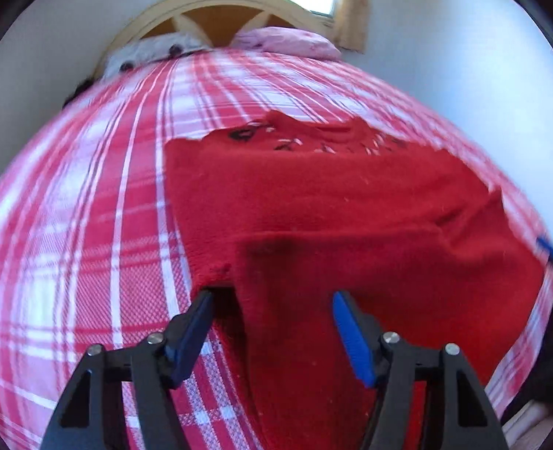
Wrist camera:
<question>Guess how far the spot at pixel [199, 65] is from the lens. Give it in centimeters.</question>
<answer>58.3 cm</answer>
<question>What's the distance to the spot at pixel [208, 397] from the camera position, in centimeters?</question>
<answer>8.5 cm</answer>
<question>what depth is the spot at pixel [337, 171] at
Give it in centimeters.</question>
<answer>17.7 cm</answer>
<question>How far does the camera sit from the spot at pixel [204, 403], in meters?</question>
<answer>0.082 m</answer>
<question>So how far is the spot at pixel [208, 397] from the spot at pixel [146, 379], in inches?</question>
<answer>2.3 in</answer>
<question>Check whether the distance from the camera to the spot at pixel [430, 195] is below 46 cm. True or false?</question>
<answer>true</answer>
